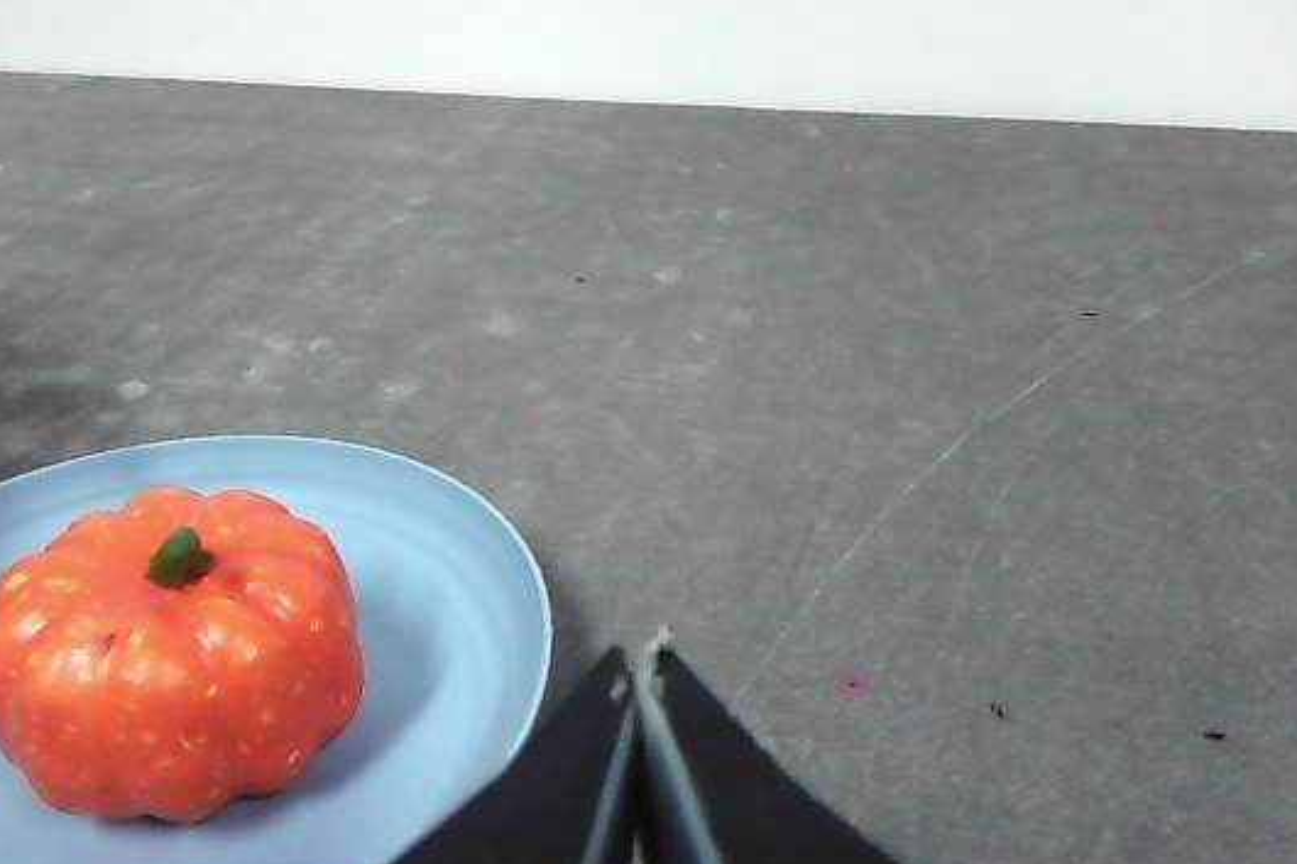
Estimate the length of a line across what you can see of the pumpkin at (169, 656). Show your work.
Real size ≈ 7.5 cm
Opposite edges: (115, 509), (225, 805)
Apparent size = √((225 − 115)² + (805 − 509)²) = 316 px
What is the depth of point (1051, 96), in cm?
70.0
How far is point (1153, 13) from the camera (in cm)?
66.3
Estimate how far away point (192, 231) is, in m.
0.557
